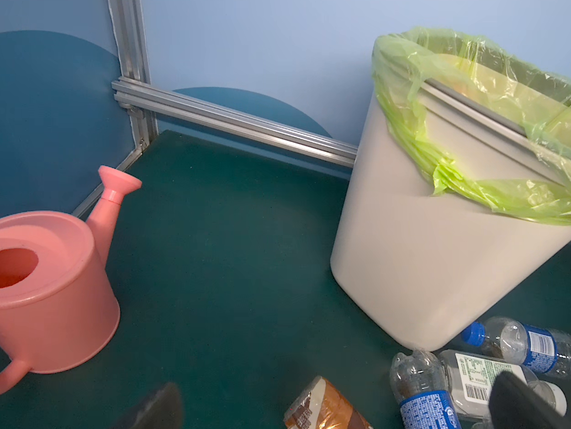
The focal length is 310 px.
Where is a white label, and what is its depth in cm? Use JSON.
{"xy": [478, 369], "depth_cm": 37.5}
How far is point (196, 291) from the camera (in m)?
0.39
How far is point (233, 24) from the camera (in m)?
0.48
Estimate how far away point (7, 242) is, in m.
0.25
